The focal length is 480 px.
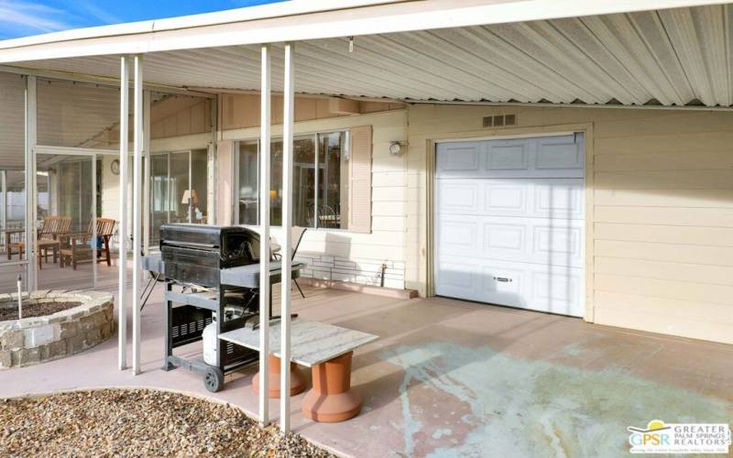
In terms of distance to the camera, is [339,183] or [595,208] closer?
[595,208]

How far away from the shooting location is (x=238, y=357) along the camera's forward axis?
3373 mm

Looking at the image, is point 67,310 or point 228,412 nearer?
point 228,412

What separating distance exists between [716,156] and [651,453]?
10.1 feet

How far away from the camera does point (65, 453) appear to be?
2.44 m

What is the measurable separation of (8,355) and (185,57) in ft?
8.49

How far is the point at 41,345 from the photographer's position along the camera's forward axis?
371cm

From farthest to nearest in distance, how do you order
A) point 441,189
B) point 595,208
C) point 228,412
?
point 441,189
point 595,208
point 228,412

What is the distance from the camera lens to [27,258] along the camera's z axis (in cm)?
595

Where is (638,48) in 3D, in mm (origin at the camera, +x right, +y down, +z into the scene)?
(1478, -984, 2619)

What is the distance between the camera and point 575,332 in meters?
4.68

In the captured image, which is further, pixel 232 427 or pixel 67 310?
pixel 67 310

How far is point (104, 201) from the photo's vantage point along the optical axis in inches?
388

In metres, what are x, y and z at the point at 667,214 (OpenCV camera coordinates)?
(2.85, -0.13, 4.56)

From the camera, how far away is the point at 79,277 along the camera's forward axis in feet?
24.6

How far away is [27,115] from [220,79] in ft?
10.8

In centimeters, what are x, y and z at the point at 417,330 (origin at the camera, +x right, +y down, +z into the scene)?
(50, 100, 477)

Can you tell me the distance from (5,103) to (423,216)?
5397 millimetres

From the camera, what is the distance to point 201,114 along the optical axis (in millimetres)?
8727

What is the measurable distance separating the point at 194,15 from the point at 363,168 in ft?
13.2

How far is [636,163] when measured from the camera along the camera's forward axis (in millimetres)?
4723

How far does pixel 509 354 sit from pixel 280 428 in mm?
2166

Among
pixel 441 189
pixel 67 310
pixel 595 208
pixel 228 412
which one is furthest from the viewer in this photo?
pixel 441 189
